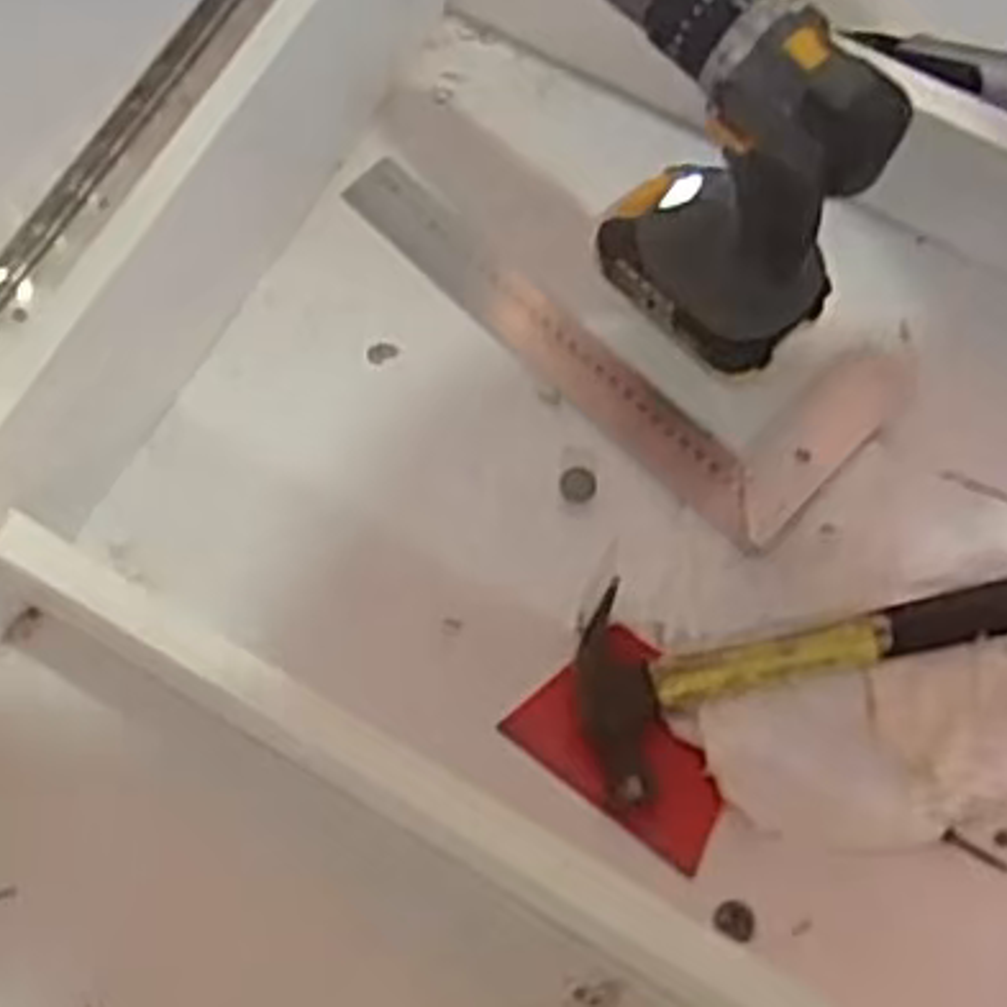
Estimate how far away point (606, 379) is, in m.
0.82
